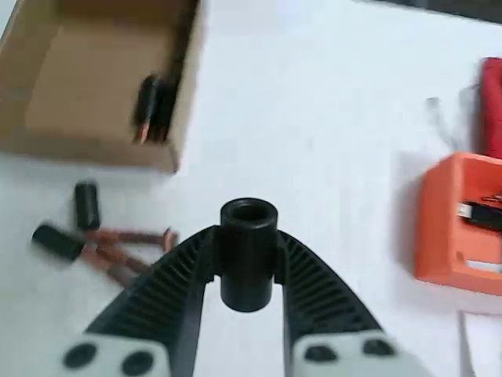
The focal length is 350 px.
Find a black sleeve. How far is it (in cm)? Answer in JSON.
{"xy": [249, 276], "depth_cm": 13.1}
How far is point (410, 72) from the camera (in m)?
0.37
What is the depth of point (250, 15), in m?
0.37
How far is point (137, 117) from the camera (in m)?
0.31
